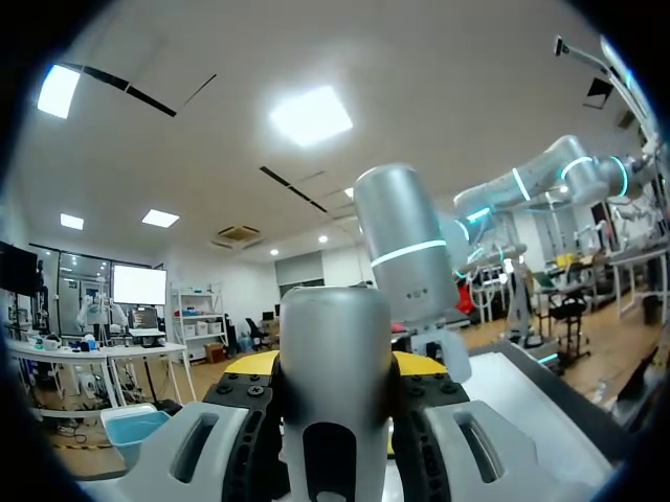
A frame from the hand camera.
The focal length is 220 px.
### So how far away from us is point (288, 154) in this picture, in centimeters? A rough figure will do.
223 cm, roughly.

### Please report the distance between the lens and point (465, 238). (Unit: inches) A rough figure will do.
12 in, roughly.

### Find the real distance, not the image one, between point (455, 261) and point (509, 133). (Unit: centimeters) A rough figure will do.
Looks like 299 cm.

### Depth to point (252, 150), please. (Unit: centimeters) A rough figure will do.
Point (252, 150) sits about 203 cm away.

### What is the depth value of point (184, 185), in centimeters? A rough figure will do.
Maybe 224 cm.

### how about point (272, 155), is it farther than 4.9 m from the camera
No.

